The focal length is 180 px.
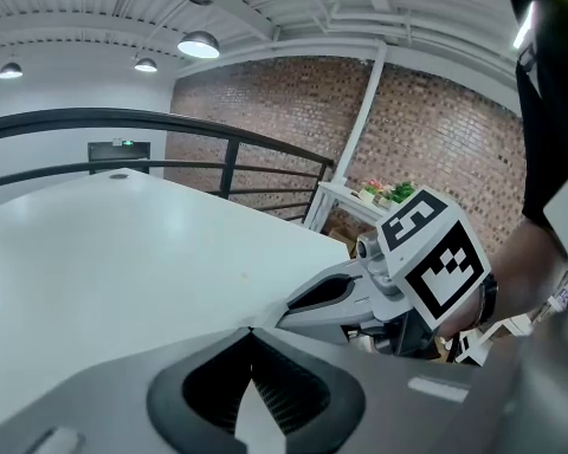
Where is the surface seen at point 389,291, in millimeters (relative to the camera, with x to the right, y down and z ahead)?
(82, 47, 126)

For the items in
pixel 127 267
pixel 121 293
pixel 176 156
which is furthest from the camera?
pixel 176 156

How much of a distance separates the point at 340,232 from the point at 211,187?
3018 mm

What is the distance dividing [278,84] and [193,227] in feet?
10.304

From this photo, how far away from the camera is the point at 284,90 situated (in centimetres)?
246.5

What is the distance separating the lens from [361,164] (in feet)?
6.950

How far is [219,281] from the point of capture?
231 mm

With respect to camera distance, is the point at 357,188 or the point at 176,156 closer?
the point at 357,188

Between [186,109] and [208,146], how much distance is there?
162.3 centimetres

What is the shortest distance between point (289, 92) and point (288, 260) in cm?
296.9

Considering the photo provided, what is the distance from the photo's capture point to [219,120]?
3.329m

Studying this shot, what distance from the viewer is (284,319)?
16.4 centimetres

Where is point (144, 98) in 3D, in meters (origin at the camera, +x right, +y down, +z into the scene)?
(-3.746, -3.819, 3.617)

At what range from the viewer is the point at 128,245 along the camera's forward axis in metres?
0.218

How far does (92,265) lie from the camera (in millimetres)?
157

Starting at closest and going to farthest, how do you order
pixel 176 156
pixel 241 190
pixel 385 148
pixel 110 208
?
1. pixel 110 208
2. pixel 241 190
3. pixel 385 148
4. pixel 176 156

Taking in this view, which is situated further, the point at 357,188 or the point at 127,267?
the point at 357,188

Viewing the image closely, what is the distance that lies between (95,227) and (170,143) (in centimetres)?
605.3

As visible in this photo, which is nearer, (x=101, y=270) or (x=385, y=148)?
(x=101, y=270)

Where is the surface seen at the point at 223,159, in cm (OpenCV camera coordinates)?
(-122.8, -144.3, 349.2)

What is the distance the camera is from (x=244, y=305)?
21.0 cm

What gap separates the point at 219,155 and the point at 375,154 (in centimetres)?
292.9

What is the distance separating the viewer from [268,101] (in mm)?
2648
